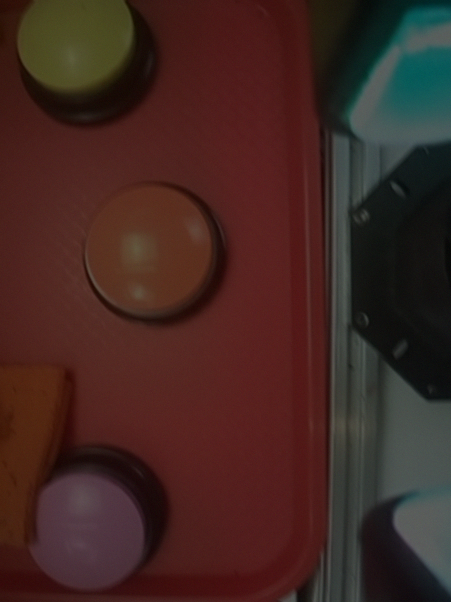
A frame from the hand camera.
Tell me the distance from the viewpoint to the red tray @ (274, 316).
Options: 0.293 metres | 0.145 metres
0.293 metres
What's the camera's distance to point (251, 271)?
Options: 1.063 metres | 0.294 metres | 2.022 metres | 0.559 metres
0.294 metres
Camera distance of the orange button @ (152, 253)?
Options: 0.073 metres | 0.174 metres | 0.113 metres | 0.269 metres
0.269 metres
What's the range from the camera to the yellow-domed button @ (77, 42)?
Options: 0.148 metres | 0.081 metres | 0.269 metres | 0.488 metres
0.269 metres
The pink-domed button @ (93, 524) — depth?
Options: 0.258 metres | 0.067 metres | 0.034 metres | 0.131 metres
0.258 metres
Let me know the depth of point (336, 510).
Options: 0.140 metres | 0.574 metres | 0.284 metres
0.284 metres
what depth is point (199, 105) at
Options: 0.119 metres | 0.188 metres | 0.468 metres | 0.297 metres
0.297 metres
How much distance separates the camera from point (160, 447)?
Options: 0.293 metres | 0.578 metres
0.293 metres
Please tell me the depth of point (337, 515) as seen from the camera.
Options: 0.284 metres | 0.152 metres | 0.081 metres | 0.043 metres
0.284 metres
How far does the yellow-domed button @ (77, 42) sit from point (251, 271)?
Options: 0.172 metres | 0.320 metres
0.172 metres
